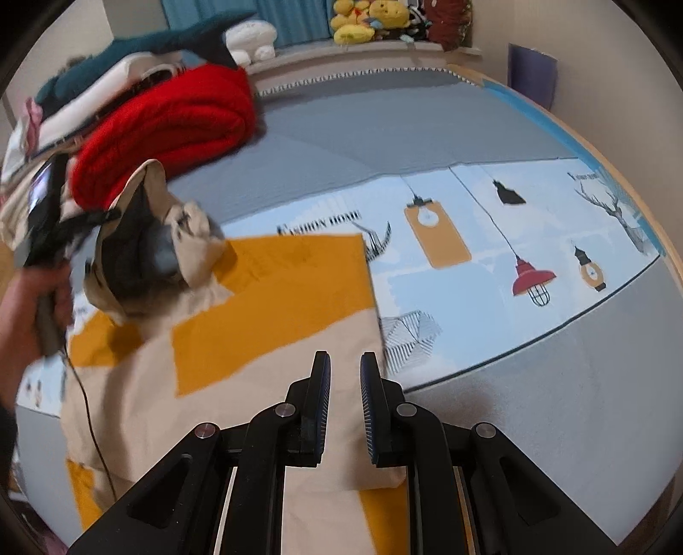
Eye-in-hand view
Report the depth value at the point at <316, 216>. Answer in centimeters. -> about 37.9 cm
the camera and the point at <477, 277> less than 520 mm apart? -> yes
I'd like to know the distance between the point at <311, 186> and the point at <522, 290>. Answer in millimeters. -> about 357 mm
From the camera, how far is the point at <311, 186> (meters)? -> about 0.420 m
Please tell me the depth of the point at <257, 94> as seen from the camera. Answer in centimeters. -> about 80.9 cm
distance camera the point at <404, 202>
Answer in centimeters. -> about 36.9 cm
